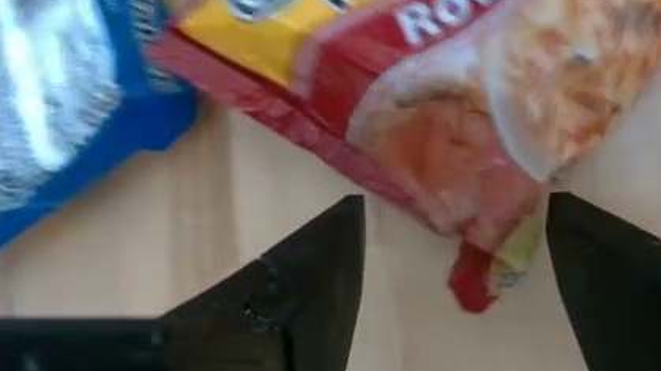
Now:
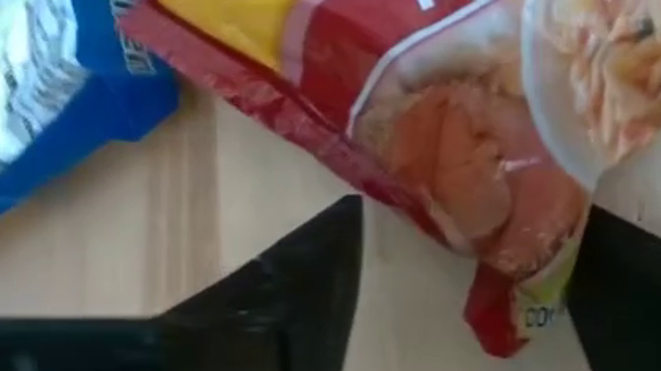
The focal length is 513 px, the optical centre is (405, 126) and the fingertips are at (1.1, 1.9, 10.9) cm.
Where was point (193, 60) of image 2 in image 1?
[217, 82]
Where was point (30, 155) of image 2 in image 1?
[74, 165]
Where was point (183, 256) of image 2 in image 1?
[206, 247]
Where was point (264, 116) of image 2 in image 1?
[278, 126]
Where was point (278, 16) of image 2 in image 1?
[291, 47]
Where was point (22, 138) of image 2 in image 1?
[67, 151]
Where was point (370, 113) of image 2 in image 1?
[367, 123]
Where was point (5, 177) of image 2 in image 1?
[51, 185]
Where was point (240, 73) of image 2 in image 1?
[258, 91]
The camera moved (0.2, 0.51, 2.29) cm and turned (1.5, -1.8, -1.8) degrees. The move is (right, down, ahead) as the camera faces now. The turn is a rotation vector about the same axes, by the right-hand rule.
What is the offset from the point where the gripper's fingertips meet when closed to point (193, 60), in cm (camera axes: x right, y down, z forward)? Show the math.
In image 1: (217, 82)
Lens distortion: small
Corrected for the turn = (217, 82) rotated by (-1.5, 1.8, 1.8) degrees = (237, 90)
Disparity in x = 237 - 193 = 44 px
Pixels from centre = 237 - 405 = -168 px
Depth = (focal length · move right - pixels from centre · move ahead) / disparity = (513 · 0.2 - (-168) · 2.29) / 44 = (102.6 - (-384.72)) / 44 = 487.32 / 44 = 11.1 cm
Right of the camera = (x - centre x) · depth / focal length = (193 - 405) · 11.1 / 513 = -4.6 cm
Down from the camera = (y - centre y) · depth / focal length = (60 - 126) · 11.1 / 513 = -1.4 cm
From the fingertips = (right, down, depth) - fingertips = (-4.6, -1.4, 11.1) - (1.1, 1.9, 10.9) = (-5.7, -3.3, 0.2) cm
Would the fingertips close on that exact spot? no
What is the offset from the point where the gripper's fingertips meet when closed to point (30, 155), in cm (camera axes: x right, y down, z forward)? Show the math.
In image 1: (74, 165)
Lens distortion: small
Corrected for the turn = (74, 165) rotated by (-1.5, 1.8, 1.8) degrees = (94, 168)
Disparity in x = 94 - 30 = 64 px
Pixels from centre = 94 - 405 = -311 px
Depth = (focal length · move right - pixels from centre · move ahead) / disparity = (513 · 0.2 - (-311) · 2.29) / 64 = (102.6 - (-712.19)) / 64 = 814.79 / 64 = 12.7 cm
Right of the camera = (x - centre x) · depth / focal length = (30 - 405) · 12.7 / 513 = -9.3 cm
Down from the camera = (y - centre y) · depth / focal length = (155 - 126) · 12.7 / 513 = 0.7 cm
From the fingertips = (right, down, depth) - fingertips = (-9.3, 0.7, 12.7) - (1.1, 1.9, 10.9) = (-10.4, -1.2, 1.8) cm
Would the fingertips close on that exact spot? no
